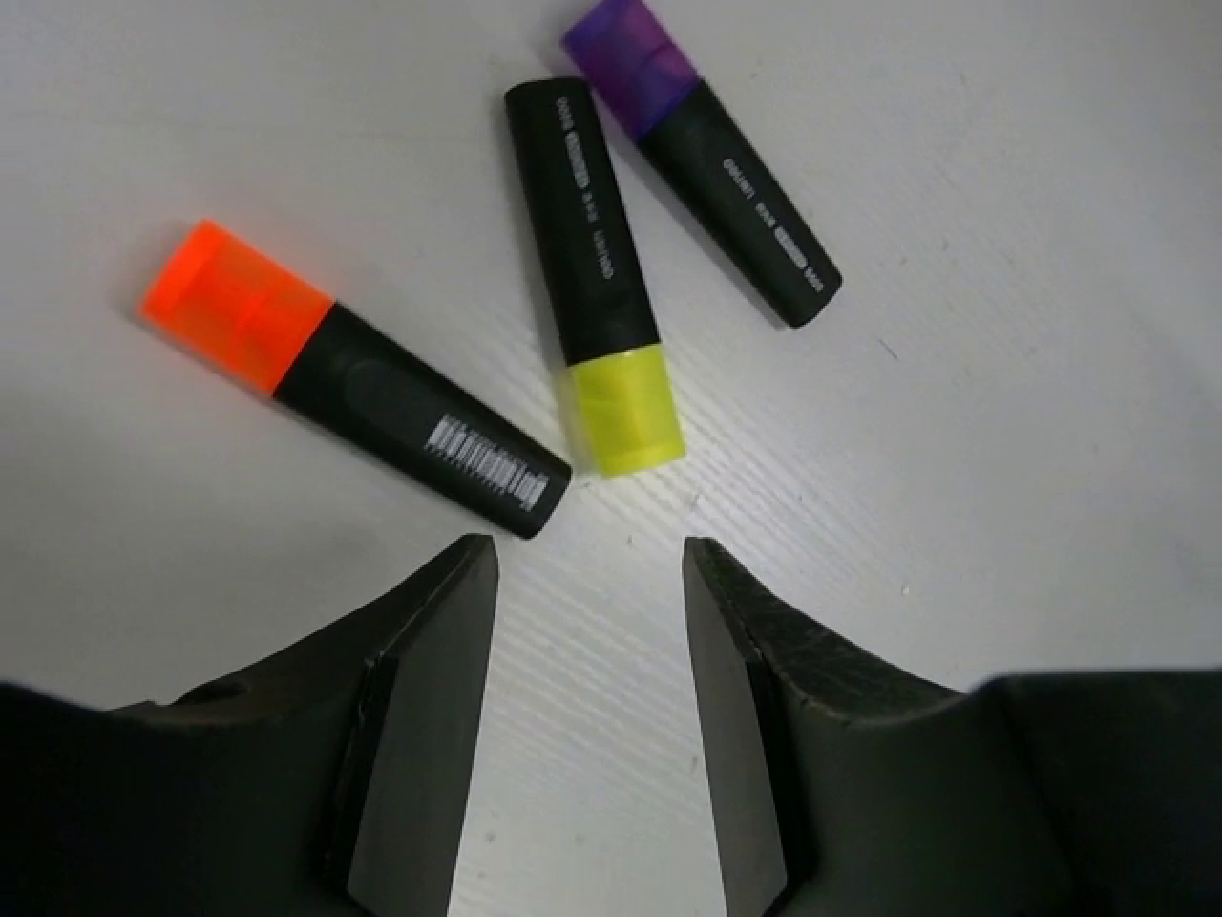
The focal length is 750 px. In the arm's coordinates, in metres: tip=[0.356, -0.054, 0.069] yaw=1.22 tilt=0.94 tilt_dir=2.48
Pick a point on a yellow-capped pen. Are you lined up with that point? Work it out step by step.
Yellow-capped pen: pixel (587, 253)
Going straight down, the gripper lands at: (522, 530)
Error right in the image ~ 0.016 m
Error up in the image ~ 0.072 m
Image right, in the arm's axes = (cos(yaw), sin(yaw)) = (cos(1.22), sin(1.22)) = (0.344, 0.939)
Image up, in the arm's axes = (-sin(yaw), cos(yaw)) = (-0.939, 0.344)
Move = error right * image right + error up * image up = 0.016 * (0.344, 0.939) + 0.072 * (-0.939, 0.344) = (-0.062, 0.040) m
Goal = tip + move = (0.356, -0.054) + (-0.062, 0.040) = (0.294, -0.014) m
Distance to move = sqrt((-0.062)**2 + 0.040**2) = 0.074 m
Lined up (within 0.02 m)? 0.074 >= 0.02, so no
